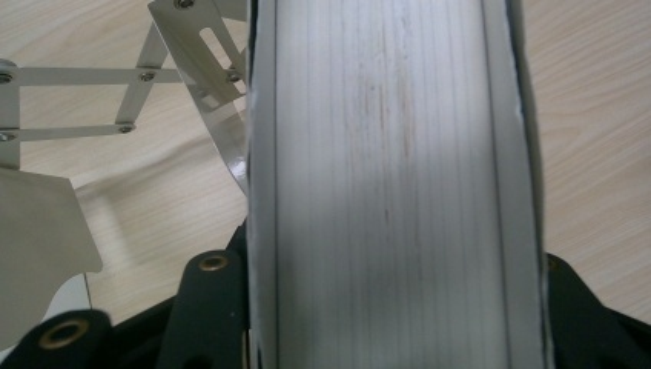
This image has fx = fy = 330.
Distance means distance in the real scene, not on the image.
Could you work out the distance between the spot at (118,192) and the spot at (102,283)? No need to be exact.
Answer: 7 centimetres.
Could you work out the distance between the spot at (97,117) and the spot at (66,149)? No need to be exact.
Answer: 4 centimetres.
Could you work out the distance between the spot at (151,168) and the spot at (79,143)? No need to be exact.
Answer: 6 centimetres.
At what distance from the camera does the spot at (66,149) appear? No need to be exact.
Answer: 28 centimetres.
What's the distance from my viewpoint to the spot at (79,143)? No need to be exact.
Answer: 28 centimetres.
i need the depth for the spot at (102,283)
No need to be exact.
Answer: 27 centimetres.
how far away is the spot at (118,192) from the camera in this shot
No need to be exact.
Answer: 27 centimetres.
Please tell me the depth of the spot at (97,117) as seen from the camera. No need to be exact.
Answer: 28 centimetres.
